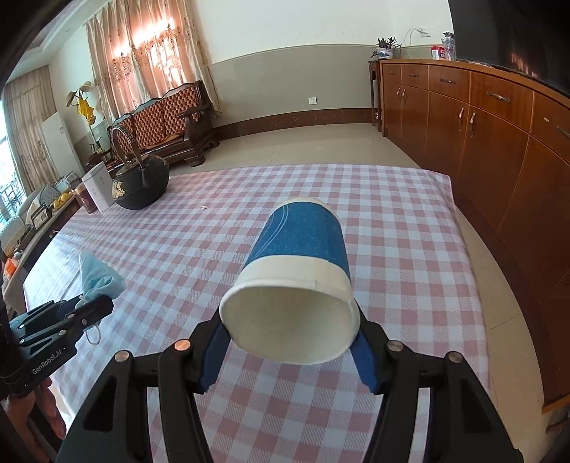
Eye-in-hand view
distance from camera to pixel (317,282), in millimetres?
~78 mm
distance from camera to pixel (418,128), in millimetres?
~1115 mm
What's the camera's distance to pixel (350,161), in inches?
~55 in
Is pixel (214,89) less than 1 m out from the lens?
no
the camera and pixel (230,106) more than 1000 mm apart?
yes
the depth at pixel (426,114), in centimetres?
~96 cm
